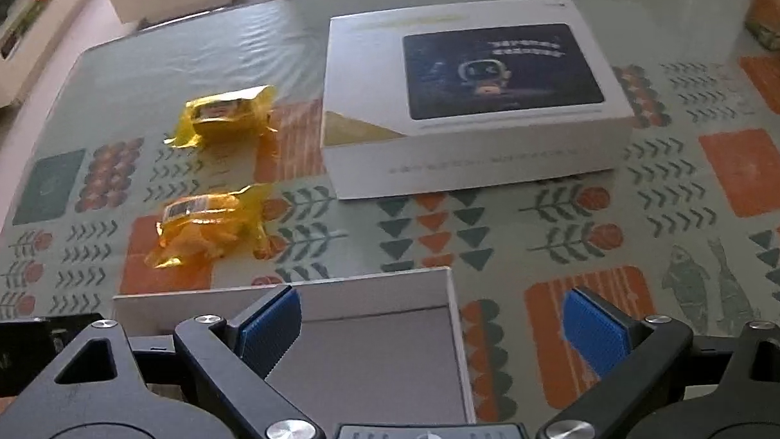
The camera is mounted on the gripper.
**Which of these is tinier in real life, the yellow snack packet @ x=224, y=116 or the box @ x=474, y=93?**
The yellow snack packet.

**What horizontal direction, left or right, takes the patterned cloth @ x=716, y=226 to the box @ x=474, y=93 in this picture?**
Left.

**Toward which side of the frame must the patterned cloth @ x=716, y=226 be moved to get to the yellow snack packet? Say left or right.**
Left.

**On the screen, to get to the patterned cloth @ x=716, y=226, which vertical direction does the box @ x=474, y=93 need to take?**
Down.

**If someone slid the yellow snack packet over to the patterned cloth @ x=716, y=226, would it travel up or down in the frame?**
Down.

